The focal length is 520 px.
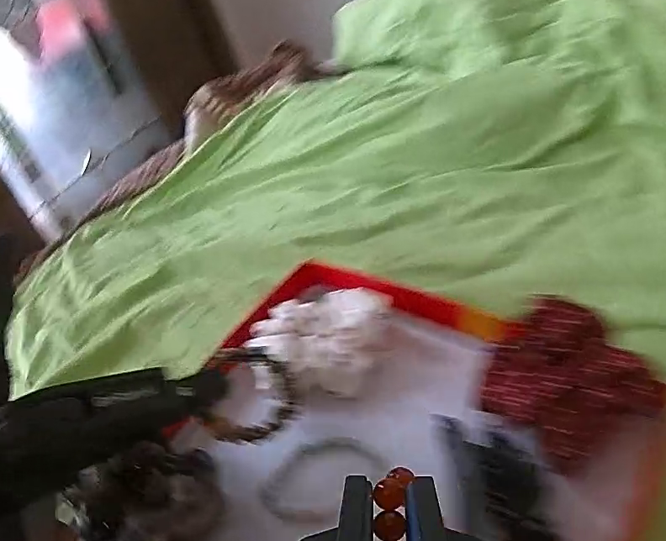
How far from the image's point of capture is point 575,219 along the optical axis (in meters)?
0.38

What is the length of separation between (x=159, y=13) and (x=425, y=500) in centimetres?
116.1

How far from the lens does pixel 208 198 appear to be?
0.56 metres

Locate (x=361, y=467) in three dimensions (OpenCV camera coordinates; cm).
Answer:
(1.4, 10.5, 26.1)

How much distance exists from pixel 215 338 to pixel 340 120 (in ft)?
0.92

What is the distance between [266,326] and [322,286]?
0.204ft

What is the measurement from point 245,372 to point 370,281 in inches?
3.96

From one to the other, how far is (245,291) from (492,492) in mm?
260

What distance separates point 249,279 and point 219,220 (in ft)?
0.43

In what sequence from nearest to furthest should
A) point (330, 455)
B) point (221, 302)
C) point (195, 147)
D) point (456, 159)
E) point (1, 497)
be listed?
1. point (1, 497)
2. point (330, 455)
3. point (221, 302)
4. point (456, 159)
5. point (195, 147)

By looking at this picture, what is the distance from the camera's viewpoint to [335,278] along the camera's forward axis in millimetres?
360

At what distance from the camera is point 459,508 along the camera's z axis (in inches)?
8.81

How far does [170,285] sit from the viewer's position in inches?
17.12

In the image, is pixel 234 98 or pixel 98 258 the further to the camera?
pixel 234 98

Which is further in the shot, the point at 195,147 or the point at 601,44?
the point at 195,147

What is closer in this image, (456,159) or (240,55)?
(456,159)

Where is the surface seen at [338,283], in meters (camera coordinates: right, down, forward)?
(0.004, 0.009, 0.361)

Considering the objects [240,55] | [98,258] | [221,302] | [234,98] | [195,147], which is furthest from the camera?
[240,55]

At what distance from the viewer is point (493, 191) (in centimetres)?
42.6

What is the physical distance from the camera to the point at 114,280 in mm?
468

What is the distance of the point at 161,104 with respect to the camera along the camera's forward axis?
3.505 feet

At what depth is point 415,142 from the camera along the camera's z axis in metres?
0.47

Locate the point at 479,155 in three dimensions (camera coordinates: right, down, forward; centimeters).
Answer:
(13.2, -10.9, 45.7)
